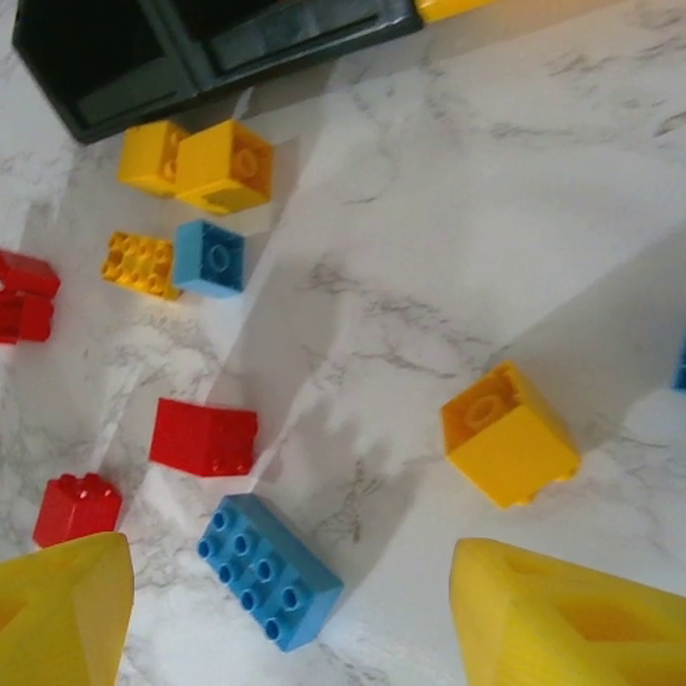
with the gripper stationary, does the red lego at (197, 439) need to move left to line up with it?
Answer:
No.
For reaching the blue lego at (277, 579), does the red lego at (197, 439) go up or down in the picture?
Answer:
down
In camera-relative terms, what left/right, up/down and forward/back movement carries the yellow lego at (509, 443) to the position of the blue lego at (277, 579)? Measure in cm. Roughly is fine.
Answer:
left 7, down 6, forward 5
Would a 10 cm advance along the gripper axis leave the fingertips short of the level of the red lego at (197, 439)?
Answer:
Yes.
